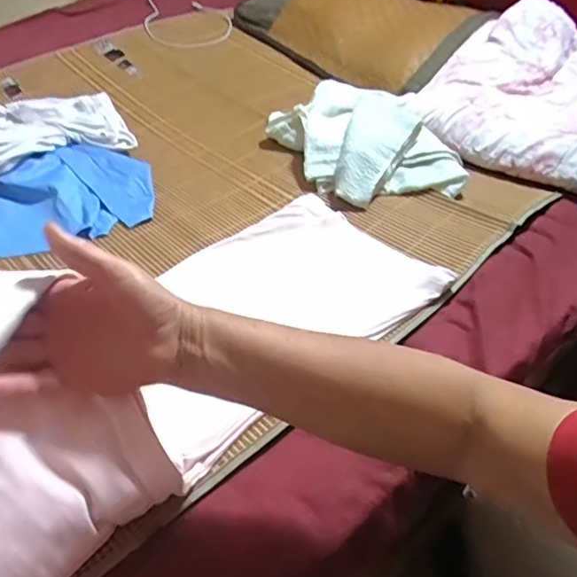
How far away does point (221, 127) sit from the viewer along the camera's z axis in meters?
1.006

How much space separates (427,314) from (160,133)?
2.030 feet

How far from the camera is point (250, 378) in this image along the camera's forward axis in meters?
0.400

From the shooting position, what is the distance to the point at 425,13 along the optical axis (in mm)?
1182

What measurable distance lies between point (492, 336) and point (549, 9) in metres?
0.706

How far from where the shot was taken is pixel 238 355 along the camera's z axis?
398 mm

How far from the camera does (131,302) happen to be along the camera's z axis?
39.2 centimetres

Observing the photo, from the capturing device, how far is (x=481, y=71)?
37.23 inches

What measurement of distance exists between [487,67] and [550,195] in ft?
1.046

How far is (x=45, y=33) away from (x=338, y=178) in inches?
38.66

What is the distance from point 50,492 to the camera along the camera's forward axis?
37.8cm

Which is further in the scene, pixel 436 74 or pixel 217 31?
pixel 217 31

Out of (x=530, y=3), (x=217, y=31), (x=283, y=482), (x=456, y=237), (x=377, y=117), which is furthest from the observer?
(x=217, y=31)

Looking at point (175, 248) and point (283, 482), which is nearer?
point (283, 482)

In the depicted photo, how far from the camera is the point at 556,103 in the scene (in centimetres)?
86.2

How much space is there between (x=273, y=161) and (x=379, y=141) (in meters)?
0.191

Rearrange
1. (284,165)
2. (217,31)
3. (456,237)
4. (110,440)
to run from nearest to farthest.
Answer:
1. (110,440)
2. (456,237)
3. (284,165)
4. (217,31)

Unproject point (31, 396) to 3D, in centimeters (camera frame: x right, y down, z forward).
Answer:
(-17.8, 7.5, 38.3)

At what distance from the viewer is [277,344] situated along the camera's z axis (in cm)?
40.0

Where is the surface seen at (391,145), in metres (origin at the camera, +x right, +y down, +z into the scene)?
(0.151, -0.209, 0.807)

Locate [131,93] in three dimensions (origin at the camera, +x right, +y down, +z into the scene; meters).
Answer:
(-0.313, -0.389, 1.102)

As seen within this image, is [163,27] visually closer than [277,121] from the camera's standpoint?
No

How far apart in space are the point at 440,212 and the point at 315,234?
0.178 m
